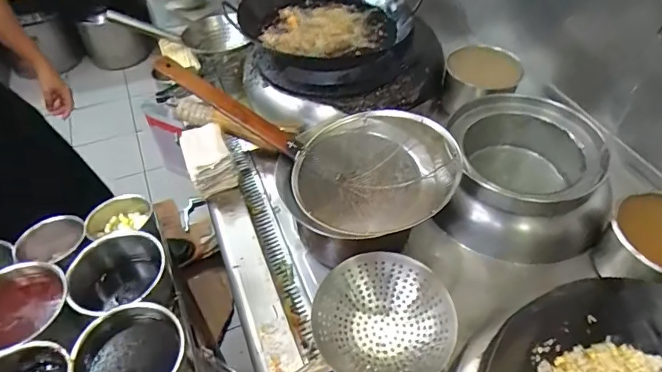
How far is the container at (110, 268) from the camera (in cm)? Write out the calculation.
Edges: (65, 274), (163, 274)
Physical span ≈ 16.9 cm
Span in pixels = 163 − 65 = 98 px
Focal length ≈ 460 px
Depth = focal length × physical span ÷ span in pixels = 460 × 16.9 ÷ 98 = 79.3 cm
